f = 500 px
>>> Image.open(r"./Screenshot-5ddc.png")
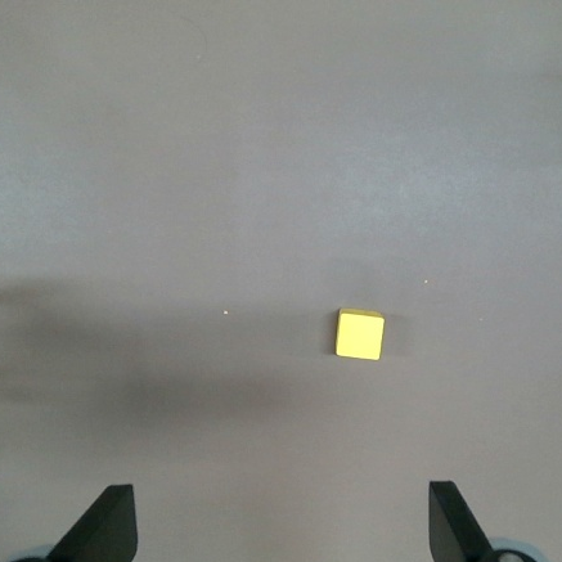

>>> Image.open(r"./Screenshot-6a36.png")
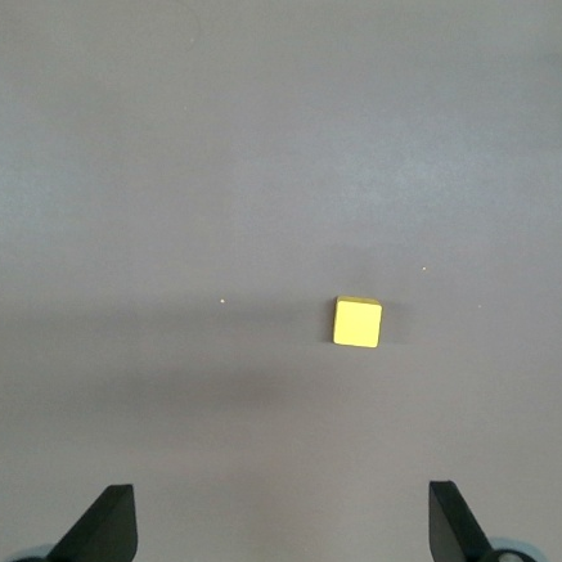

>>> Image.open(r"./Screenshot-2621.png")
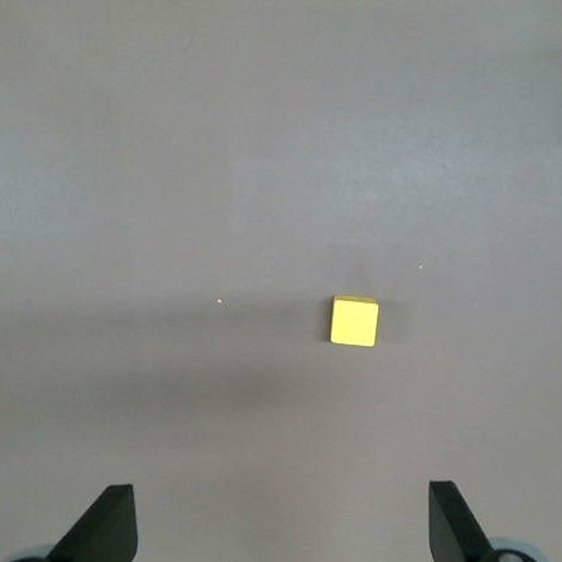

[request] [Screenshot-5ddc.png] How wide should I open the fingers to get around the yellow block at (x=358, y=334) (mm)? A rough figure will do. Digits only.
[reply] 56
